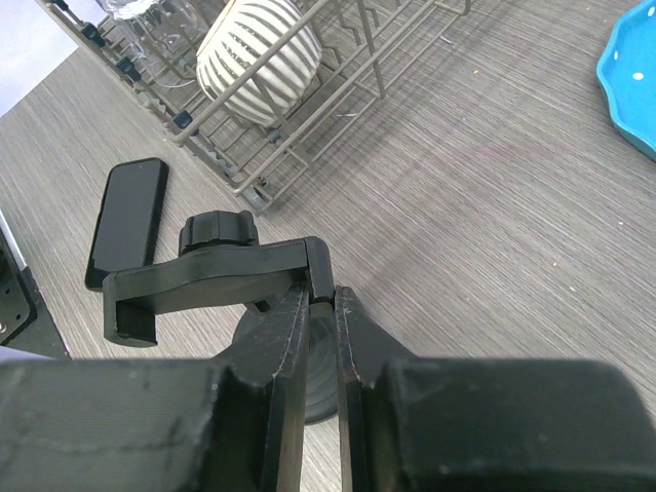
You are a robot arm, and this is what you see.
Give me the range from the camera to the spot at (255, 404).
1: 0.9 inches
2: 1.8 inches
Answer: 2: 1.8 inches
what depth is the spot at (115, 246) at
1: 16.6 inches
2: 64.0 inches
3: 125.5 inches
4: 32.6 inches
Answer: 1: 16.6 inches
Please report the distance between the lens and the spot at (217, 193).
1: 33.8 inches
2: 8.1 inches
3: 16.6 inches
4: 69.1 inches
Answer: 3: 16.6 inches
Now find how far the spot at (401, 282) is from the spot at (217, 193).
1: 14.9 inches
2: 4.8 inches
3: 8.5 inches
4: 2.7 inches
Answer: 3: 8.5 inches
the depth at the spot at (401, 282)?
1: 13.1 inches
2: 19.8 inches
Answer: 1: 13.1 inches
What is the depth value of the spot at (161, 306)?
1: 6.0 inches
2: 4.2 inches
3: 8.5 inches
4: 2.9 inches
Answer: 1: 6.0 inches
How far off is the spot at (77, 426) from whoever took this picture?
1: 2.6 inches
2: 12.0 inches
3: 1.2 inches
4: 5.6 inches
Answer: 3: 1.2 inches
